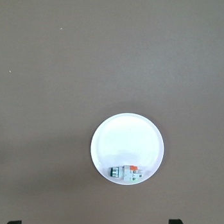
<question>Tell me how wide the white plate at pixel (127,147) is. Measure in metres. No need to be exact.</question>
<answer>0.19 metres.</answer>
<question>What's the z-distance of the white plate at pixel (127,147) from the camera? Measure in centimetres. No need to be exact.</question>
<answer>64 centimetres.</answer>
